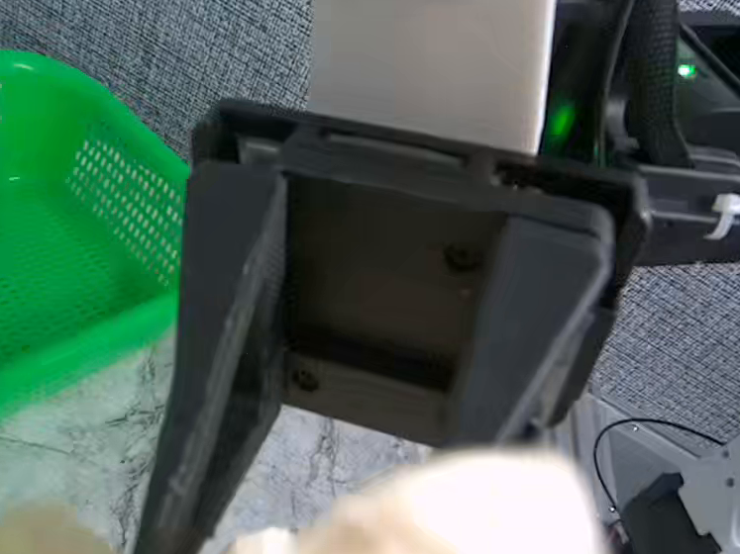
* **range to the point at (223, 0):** 0.657 m
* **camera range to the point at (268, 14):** 0.659 m
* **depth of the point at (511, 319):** 0.110 m
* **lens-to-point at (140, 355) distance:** 0.490 m
